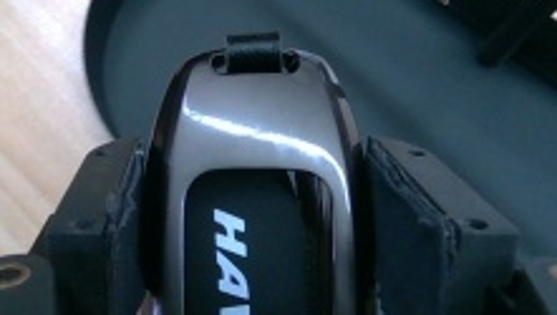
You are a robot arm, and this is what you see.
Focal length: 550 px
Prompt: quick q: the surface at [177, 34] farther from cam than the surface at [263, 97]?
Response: Yes.

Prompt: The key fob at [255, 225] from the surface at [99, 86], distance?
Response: 16.9cm.

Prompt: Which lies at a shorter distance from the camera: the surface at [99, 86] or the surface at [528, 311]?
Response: The surface at [528, 311].

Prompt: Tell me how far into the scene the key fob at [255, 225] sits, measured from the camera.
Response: 8.8cm.

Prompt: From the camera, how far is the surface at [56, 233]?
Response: 6.8cm.

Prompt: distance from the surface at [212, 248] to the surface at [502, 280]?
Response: 4.1cm.

